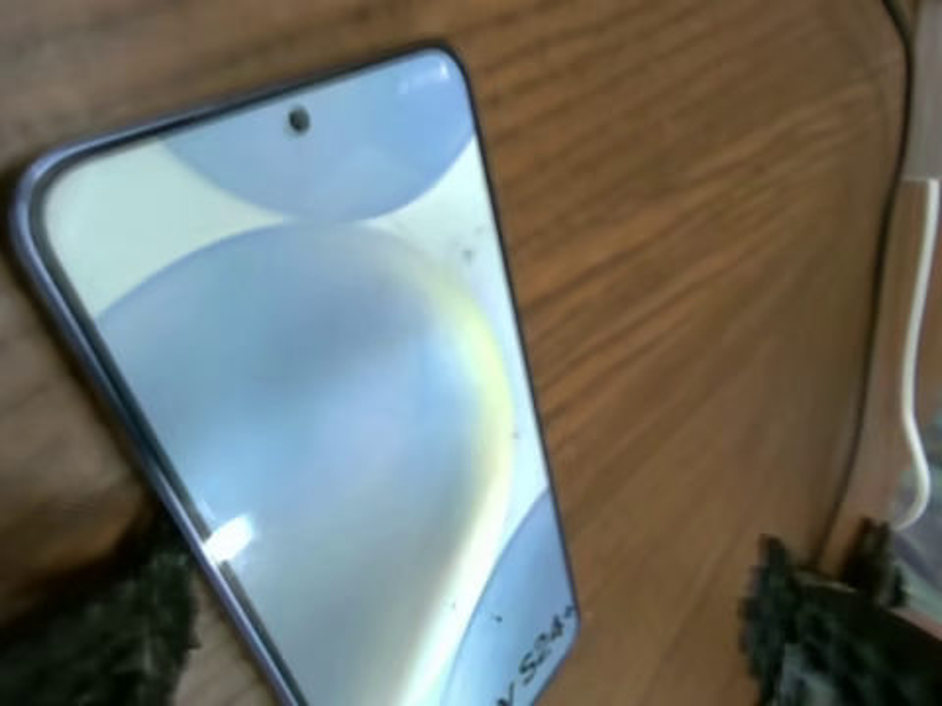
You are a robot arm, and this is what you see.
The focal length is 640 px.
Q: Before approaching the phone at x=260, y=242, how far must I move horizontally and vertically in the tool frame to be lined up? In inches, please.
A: 1.2 in left, 1.8 in up
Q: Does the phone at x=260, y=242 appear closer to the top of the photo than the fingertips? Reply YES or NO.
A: YES
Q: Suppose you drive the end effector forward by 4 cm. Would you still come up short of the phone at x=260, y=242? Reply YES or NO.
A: NO
